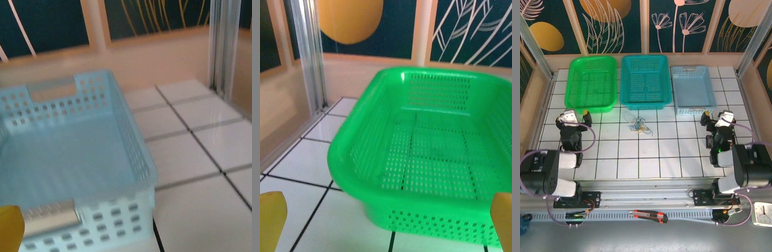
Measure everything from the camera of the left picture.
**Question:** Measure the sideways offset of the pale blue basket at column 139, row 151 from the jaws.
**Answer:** 0.003 m right

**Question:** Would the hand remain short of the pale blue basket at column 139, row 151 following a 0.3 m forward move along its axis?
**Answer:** No

